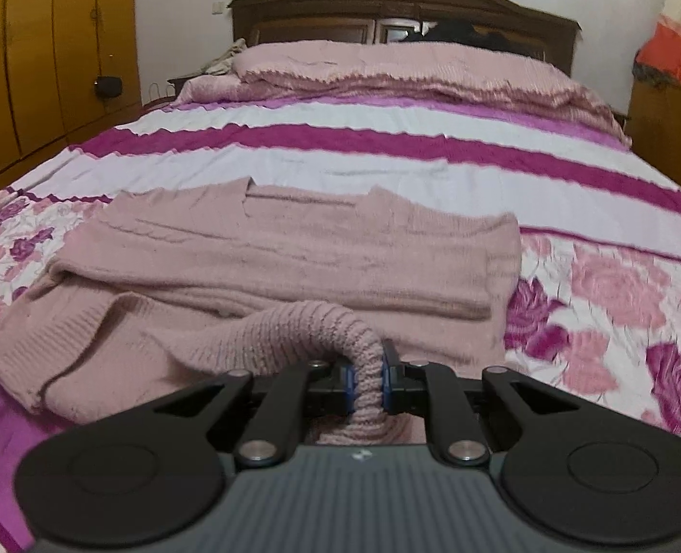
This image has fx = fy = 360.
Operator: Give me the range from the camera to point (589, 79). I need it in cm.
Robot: 154.8 centimeters
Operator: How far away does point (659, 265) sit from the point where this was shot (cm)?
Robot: 29.9 centimeters
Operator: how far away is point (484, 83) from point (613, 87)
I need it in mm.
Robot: 1439 millimeters
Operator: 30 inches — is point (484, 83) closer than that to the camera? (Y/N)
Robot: N
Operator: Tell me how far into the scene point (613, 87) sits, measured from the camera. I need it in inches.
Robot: 59.8 inches
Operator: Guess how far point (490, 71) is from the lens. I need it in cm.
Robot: 110.0 centimeters
